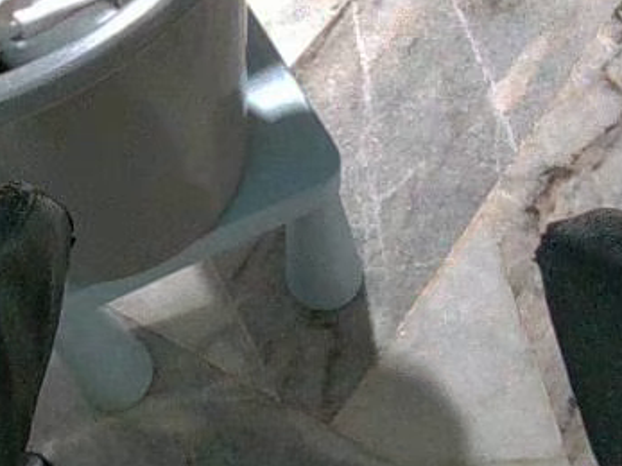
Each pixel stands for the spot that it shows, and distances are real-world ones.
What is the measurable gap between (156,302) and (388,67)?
17.13 inches

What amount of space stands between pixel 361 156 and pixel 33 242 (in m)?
0.856

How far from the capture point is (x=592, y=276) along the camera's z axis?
3.56 inches

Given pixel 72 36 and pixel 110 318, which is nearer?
pixel 72 36

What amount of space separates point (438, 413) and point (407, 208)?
24.3 cm

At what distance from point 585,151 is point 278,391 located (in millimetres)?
477

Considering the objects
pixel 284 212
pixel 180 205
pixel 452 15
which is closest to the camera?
pixel 180 205

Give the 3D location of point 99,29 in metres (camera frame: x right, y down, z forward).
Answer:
(-0.088, -0.085, 0.291)

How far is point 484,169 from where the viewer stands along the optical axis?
0.916m

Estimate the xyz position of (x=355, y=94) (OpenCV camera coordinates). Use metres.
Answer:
(0.059, -0.184, 0.963)

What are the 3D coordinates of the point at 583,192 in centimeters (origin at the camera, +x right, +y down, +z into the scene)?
(32.6, -4.9, 90.3)

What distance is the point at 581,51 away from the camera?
0.976 meters

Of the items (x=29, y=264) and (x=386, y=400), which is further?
(x=386, y=400)

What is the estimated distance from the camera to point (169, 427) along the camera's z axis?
31.97 inches

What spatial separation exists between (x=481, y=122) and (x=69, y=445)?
2.084ft

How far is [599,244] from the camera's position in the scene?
0.090 meters

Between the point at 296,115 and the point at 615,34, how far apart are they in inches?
22.17

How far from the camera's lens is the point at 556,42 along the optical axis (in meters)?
0.981

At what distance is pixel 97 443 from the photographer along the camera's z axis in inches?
31.76

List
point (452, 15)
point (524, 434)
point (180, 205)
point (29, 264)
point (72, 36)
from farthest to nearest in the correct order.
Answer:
point (452, 15), point (524, 434), point (180, 205), point (72, 36), point (29, 264)

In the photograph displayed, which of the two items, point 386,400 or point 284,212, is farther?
point 386,400

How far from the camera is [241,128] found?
1.806 feet

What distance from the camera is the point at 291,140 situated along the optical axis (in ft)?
2.068
